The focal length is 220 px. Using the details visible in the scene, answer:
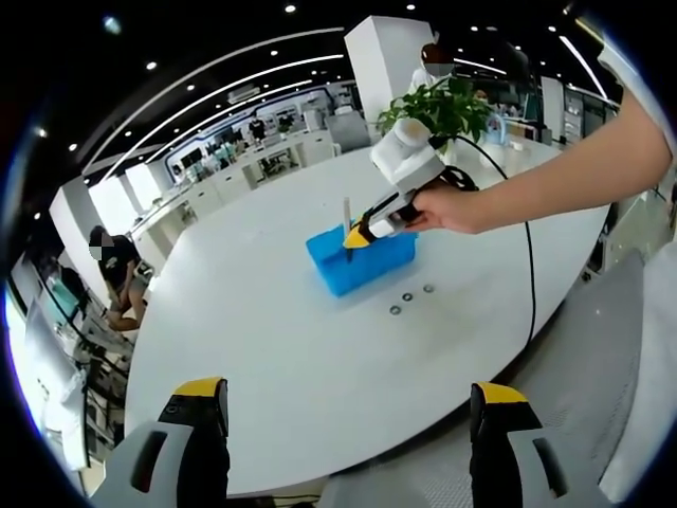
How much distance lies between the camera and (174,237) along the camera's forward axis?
255.7 centimetres

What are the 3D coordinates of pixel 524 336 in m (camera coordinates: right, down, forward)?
(0.235, 0.085, 0.227)

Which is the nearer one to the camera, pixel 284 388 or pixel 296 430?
pixel 296 430

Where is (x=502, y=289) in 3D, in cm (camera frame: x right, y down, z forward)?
(23.8, 2.6, 29.1)

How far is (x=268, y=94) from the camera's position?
3.794 meters

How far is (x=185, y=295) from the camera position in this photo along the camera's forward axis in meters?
0.486

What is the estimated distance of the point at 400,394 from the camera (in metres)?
0.229

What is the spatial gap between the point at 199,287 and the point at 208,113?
5.775 metres

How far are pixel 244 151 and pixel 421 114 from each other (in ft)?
16.121

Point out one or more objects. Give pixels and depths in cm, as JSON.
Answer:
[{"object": "green plant", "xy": [439, 106], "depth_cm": 49.7}]

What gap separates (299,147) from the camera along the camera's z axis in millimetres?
2487

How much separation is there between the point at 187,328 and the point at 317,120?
3112 millimetres

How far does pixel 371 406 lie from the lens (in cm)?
22.5

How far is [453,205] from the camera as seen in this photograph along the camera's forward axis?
0.757 ft

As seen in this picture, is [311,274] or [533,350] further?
[311,274]

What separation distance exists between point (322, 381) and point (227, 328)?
0.731ft

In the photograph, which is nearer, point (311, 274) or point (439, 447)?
point (439, 447)

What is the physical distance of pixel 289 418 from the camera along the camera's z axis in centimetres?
23.1
